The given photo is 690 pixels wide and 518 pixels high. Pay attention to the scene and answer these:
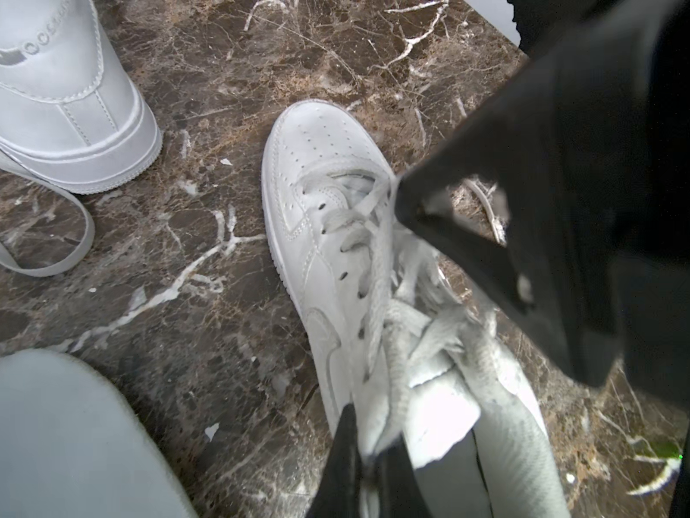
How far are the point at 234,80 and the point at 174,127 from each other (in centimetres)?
6.3

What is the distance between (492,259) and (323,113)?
0.139m

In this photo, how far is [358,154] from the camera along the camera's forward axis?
15.9cm

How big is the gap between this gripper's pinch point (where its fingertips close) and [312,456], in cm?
9.4

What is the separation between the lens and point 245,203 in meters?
0.210

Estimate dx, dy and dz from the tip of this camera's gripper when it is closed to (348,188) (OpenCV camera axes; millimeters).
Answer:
(-4, -80, 45)

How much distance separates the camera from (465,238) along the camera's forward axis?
0.093 m

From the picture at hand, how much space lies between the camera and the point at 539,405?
198mm

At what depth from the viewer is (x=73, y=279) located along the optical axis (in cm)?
17.7

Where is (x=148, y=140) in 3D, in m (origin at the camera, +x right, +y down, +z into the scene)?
(-0.123, -0.070, 0.190)

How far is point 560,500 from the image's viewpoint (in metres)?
0.081

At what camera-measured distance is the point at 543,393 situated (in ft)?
0.661

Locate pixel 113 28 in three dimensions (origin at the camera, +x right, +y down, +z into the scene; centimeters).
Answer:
(-18.5, -17.3, 23.9)

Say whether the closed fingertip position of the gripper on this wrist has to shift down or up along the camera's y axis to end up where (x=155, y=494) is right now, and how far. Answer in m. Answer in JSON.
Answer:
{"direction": "down", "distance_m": 0.050}

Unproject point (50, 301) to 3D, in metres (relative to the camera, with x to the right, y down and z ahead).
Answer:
(-0.163, 0.022, 0.171)

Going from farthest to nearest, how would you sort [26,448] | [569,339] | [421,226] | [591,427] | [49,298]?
[591,427] > [49,298] > [26,448] > [421,226] > [569,339]

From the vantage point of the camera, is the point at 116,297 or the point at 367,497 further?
the point at 116,297

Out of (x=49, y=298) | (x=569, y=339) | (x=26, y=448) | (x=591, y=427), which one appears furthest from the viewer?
(x=591, y=427)

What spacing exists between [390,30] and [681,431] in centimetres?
41.9

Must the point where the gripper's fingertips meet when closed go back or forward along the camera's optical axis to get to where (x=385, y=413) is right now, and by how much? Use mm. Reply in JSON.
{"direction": "back", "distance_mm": 26}

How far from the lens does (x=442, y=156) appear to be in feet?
0.223

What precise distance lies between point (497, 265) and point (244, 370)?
0.151m

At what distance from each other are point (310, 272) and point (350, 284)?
0.097ft

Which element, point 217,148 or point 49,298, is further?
point 217,148

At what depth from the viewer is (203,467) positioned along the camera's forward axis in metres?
0.159

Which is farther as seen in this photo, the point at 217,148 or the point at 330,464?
the point at 217,148

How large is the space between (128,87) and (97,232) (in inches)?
3.28
